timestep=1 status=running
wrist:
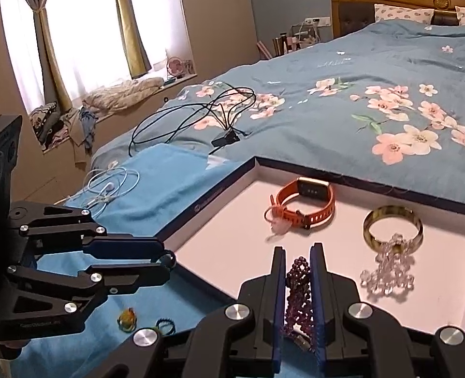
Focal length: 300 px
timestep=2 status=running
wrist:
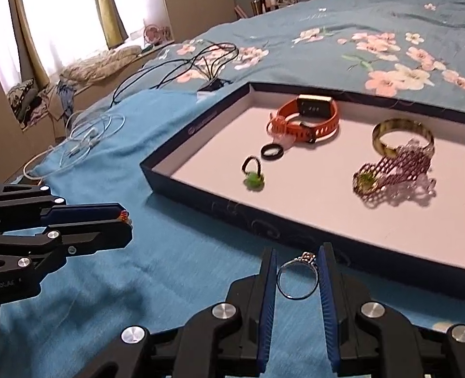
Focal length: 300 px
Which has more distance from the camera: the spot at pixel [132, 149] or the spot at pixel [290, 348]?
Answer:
the spot at pixel [132, 149]
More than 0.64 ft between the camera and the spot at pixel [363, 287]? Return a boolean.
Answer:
false
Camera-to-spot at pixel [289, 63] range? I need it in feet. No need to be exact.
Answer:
2 ft
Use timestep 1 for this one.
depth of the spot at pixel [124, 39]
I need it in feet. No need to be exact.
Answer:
7 ft
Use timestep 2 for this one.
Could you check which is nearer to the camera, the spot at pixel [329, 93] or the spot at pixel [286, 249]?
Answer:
the spot at pixel [286, 249]
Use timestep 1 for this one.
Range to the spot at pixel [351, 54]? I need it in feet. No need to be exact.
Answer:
4 ft
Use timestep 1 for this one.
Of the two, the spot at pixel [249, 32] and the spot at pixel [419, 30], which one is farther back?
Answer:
the spot at pixel [249, 32]
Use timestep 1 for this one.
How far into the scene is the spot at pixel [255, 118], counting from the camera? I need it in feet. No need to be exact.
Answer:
3 ft
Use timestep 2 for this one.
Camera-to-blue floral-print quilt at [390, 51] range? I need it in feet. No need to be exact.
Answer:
2 ft
